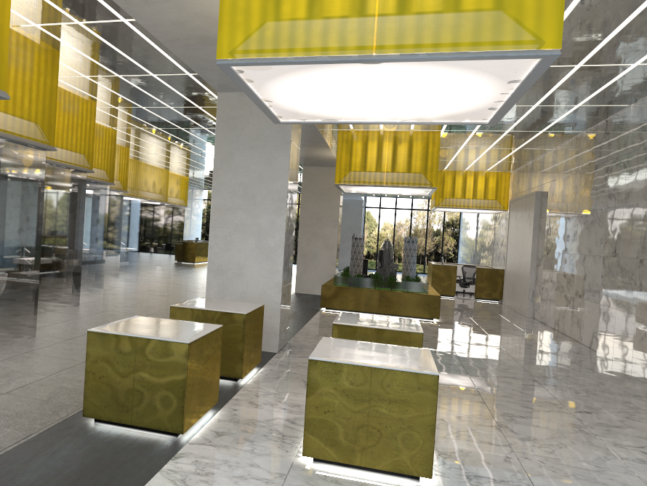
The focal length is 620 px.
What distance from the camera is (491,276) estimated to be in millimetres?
30732

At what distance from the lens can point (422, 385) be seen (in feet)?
21.8

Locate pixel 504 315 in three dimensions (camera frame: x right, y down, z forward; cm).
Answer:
(636, 263, 2483)

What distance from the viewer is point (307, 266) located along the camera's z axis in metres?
26.7

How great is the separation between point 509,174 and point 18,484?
28.4 metres

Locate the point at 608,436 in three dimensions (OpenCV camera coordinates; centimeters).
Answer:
(369, 260, 949)

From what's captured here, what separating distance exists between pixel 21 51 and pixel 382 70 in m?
7.40

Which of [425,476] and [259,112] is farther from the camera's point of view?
[259,112]

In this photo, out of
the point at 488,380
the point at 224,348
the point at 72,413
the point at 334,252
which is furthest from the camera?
the point at 334,252

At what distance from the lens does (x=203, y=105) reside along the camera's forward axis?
1702 centimetres

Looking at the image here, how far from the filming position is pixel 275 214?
12.9m

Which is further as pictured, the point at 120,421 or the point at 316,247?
the point at 316,247

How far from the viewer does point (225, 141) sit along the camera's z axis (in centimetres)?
1300

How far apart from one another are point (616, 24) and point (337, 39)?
625 centimetres

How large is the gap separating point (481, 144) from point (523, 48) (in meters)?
17.3

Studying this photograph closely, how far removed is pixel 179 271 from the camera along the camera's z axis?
3356 centimetres

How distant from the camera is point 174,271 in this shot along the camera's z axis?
3325 centimetres

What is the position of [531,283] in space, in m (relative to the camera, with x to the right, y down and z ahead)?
(7.22, 1.45, 24.80)

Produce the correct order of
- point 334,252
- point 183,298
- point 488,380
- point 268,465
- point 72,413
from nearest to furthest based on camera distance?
point 268,465 → point 72,413 → point 488,380 → point 183,298 → point 334,252

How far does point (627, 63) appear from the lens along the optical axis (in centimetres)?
1277

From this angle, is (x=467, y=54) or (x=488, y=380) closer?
(x=467, y=54)

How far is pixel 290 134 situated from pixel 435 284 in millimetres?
19413

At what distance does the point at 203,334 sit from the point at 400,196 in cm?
4409
